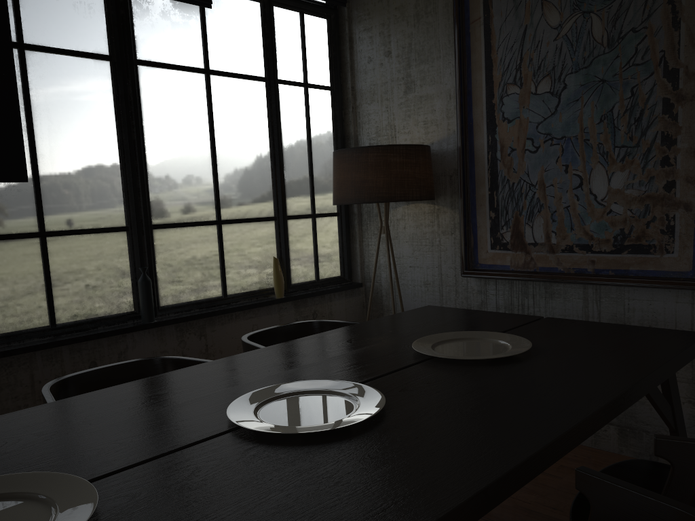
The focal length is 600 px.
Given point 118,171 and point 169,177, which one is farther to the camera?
point 169,177

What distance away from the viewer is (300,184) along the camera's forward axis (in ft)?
15.7

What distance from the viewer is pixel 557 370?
2.31 meters

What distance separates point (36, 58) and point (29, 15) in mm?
227

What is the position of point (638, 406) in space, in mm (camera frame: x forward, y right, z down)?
(3729, 1803, 782)

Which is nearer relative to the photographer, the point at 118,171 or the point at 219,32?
the point at 118,171

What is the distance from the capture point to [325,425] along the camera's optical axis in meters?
1.83

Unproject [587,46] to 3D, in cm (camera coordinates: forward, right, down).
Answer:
(361, 144, -140)

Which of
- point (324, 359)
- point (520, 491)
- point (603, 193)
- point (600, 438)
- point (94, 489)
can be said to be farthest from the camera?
point (600, 438)

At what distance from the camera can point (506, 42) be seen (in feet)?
13.0

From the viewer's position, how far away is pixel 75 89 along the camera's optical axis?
3.53 meters

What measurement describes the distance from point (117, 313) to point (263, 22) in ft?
7.78

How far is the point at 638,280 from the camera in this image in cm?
350

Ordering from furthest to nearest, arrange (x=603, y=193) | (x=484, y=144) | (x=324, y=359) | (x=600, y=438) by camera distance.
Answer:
1. (x=484, y=144)
2. (x=600, y=438)
3. (x=603, y=193)
4. (x=324, y=359)

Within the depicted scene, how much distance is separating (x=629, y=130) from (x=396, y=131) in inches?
71.4

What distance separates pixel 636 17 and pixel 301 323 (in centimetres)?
260

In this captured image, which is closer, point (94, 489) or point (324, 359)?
point (94, 489)

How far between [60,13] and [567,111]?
3.07m

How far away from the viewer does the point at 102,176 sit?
3.67m

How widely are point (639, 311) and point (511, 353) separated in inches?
62.2

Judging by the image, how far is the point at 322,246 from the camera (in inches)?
197

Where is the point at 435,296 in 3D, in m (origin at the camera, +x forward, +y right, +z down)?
(4.72, 0.69, 0.13)

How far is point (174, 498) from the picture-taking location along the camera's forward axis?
4.71ft
